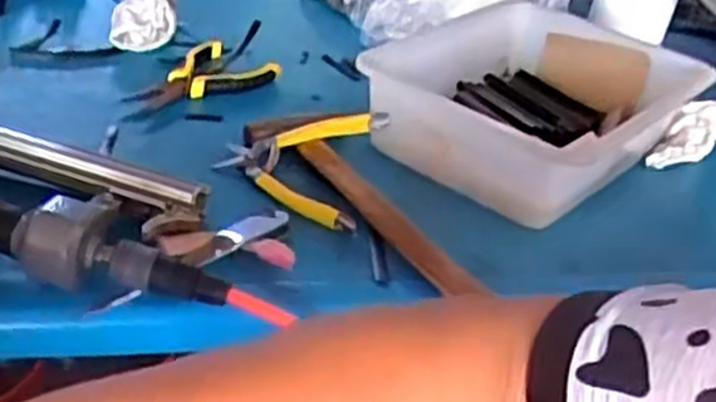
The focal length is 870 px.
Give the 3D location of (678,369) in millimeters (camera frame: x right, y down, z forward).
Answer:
(87, 47, 257)

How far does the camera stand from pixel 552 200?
2.295ft

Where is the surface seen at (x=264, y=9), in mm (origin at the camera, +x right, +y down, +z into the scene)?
(-102, -203, 918)

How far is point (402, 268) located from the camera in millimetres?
593

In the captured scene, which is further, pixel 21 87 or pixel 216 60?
pixel 216 60

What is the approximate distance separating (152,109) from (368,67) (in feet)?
0.610

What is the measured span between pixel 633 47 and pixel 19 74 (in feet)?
1.875

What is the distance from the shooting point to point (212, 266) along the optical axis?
0.557 meters

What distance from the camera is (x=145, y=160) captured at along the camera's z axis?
26.16 inches

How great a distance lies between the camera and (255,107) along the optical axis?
75.5cm

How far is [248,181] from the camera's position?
0.659 metres

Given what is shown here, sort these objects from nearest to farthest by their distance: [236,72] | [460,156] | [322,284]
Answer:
[322,284] → [460,156] → [236,72]

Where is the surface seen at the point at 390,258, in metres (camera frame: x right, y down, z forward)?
(0.019, 0.039, 0.601)

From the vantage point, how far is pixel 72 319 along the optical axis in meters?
0.511

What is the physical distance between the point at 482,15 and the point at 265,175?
29.4 cm

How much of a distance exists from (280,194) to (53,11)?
1.251ft

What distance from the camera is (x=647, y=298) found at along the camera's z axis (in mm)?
295

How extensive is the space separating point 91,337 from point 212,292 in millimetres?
83

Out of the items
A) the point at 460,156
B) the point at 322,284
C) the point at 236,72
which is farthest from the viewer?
the point at 236,72

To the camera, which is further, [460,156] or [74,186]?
[460,156]

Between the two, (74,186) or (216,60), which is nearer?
(74,186)

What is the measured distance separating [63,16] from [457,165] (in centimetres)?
44.1

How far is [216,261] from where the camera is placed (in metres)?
0.564
